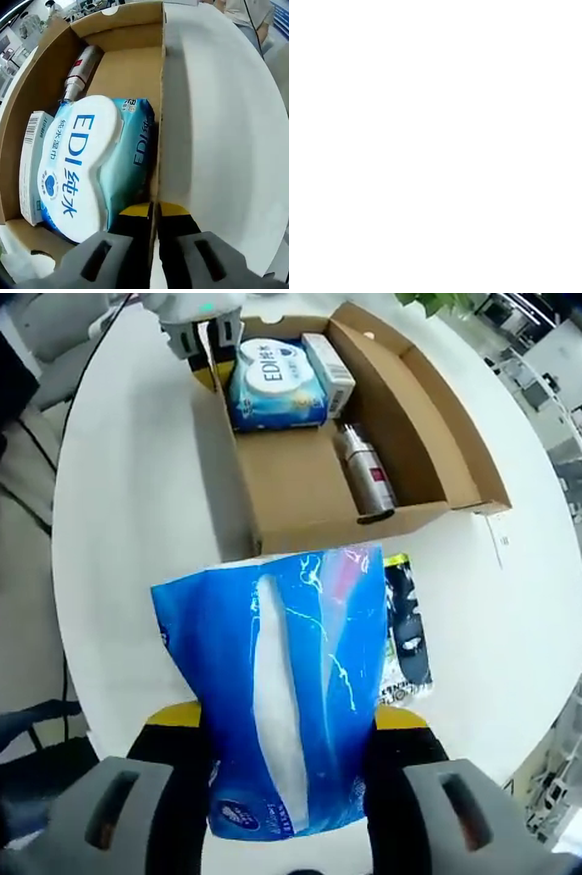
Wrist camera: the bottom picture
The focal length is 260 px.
Query: Depth to the white table at (130, 499), please. Reply in plain English.
Result: The white table at (130, 499) sits about 21.5 cm away.
Query: At what distance from the camera does the blue tissue pack at (280, 682) appear? Reply in plain English.
Result: That's 7.5 cm.
Query: From the viewpoint of this shot, is the dark packet at (405, 627) under 60 cm away?
Result: Yes.
Query: What is the direct line distance between the dark packet at (405, 627) and pixel (486, 604)? Reply in plain English.
Result: I'd say 15.6 cm.
